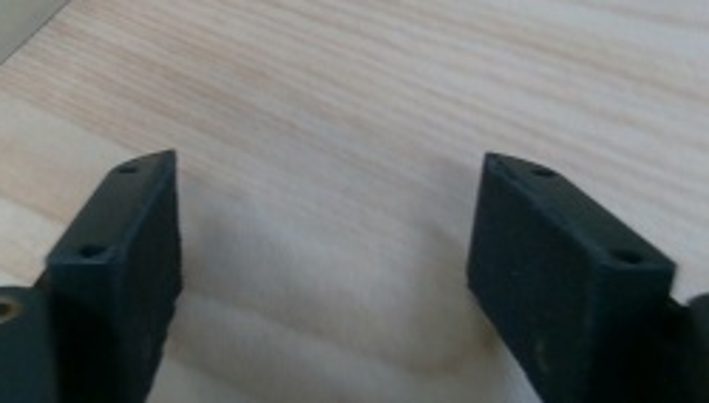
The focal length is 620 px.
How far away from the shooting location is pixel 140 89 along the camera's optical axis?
0.12 m

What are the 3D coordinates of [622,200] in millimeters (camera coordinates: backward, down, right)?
(-123, 0, 49)

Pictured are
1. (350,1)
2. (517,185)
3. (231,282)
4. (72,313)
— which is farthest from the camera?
(350,1)

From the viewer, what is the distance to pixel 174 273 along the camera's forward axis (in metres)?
0.10

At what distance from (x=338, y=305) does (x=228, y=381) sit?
0.074ft

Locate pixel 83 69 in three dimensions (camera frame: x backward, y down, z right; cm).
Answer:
(-12.3, -2.8, -5.7)

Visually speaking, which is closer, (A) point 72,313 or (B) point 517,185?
(A) point 72,313

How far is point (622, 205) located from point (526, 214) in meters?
0.05

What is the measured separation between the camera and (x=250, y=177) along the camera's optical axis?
116 mm

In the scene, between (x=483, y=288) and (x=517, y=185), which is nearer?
(x=517, y=185)

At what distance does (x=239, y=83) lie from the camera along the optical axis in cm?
12.6

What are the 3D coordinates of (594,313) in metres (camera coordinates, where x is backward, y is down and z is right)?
(-0.072, 0.012, 0.026)

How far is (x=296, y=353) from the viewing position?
0.10 metres

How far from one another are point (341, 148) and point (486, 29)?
45 millimetres

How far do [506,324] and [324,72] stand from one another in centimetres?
6.3

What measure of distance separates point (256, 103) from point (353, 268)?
40 mm

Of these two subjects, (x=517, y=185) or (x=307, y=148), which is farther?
(x=307, y=148)

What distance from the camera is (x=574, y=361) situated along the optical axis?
2.94 inches

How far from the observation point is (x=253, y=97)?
0.12 metres

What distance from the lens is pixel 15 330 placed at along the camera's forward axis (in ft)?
0.19

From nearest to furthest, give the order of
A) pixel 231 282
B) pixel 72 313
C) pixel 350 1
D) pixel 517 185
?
pixel 72 313 < pixel 517 185 < pixel 231 282 < pixel 350 1

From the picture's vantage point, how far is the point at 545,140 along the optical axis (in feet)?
0.42

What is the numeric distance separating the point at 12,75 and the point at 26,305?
80mm
